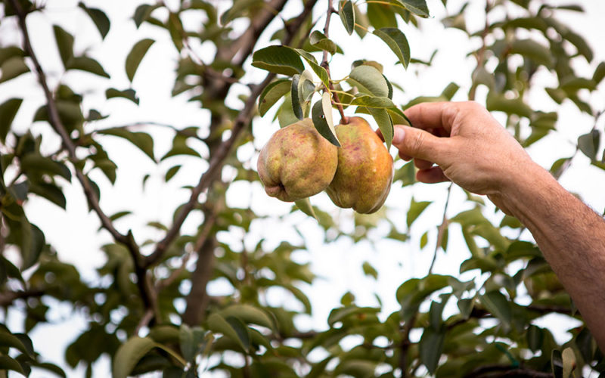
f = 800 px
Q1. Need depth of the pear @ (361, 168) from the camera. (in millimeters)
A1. 691 mm

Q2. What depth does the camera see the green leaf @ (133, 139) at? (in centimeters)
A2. 93.7 cm

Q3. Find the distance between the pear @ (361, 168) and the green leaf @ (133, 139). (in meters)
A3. 0.352 m

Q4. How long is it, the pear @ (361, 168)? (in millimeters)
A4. 84 mm

